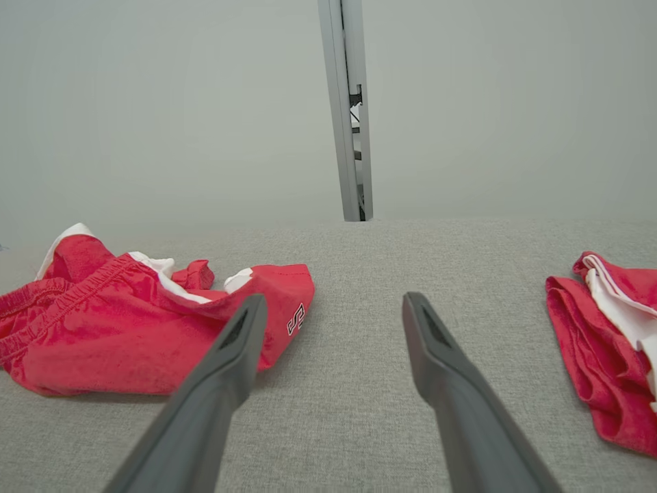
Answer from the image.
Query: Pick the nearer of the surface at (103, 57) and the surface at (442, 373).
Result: The surface at (442, 373).
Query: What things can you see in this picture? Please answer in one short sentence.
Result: There are two red-and-white pieces of fabric on a grey surface, a metal post behind them, and two gripper fingers in front.
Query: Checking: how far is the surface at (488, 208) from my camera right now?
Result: ~0.667 m.
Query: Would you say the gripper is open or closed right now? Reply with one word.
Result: Open
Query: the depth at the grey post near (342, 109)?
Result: ~0.617 m.
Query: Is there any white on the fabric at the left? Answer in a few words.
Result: Yes, there is.
